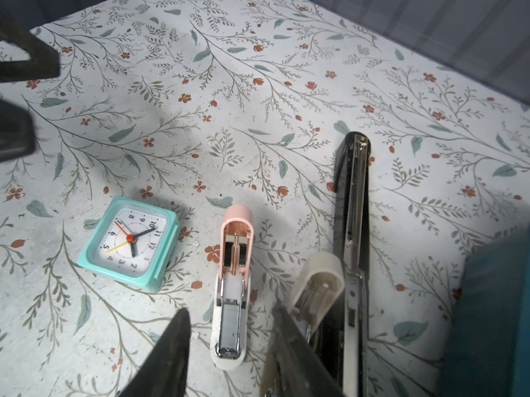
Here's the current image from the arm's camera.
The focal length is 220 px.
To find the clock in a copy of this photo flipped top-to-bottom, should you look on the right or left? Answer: left
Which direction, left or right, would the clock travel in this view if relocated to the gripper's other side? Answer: right
